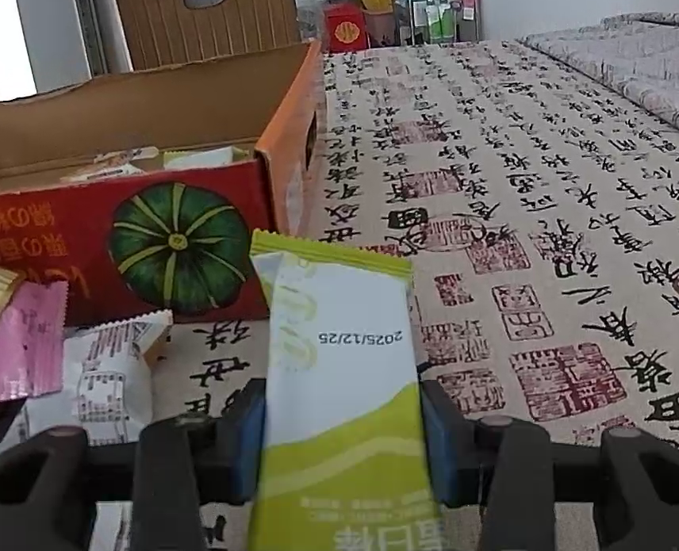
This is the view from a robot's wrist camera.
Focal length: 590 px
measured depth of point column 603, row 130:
38.8 cm
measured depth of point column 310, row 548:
9.7 cm
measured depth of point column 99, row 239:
22.1 cm
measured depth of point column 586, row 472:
8.5 cm
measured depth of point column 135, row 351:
19.8 cm
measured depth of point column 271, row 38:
120.4 cm
